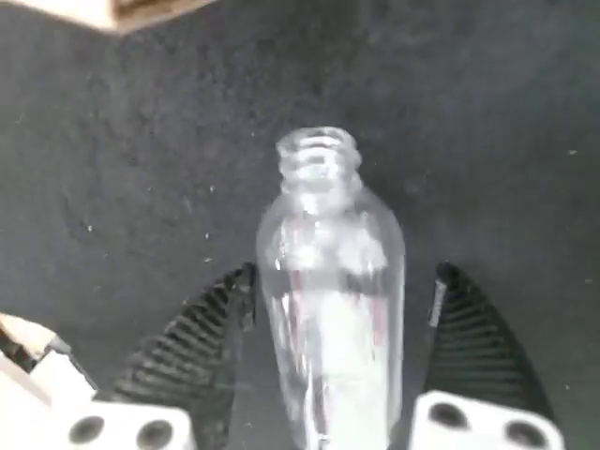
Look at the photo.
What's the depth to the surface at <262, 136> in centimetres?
13.1 cm
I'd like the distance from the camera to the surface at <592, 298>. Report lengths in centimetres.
13.6 cm
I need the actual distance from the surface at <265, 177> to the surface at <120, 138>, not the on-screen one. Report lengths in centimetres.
5.1 cm
